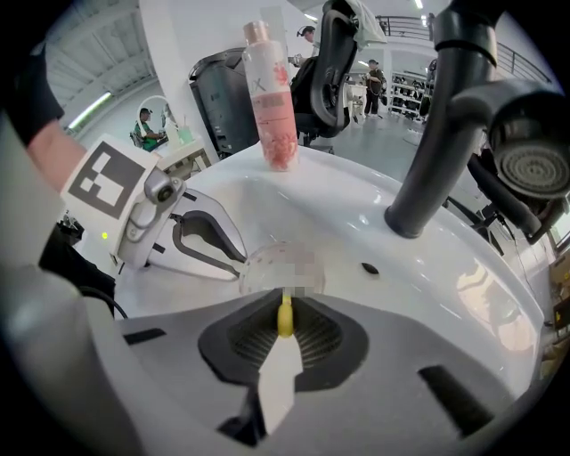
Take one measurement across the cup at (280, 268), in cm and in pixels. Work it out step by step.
Physical size ≈ 9.5 cm
Edges: (244, 268), (322, 268)
Apparent size = 322 - 244 = 78 px
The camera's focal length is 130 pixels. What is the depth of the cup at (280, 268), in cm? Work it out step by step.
Distance from the camera = focal length * physical size / apparent size = 130 * 9.5 / 78 = 15.8 cm
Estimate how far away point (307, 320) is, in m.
0.08
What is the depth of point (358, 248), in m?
0.12
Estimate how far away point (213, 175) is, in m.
0.25
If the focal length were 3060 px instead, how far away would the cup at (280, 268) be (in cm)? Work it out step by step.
Distance from the camera = focal length * physical size / apparent size = 3060 * 9.5 / 78 = 372.7 cm
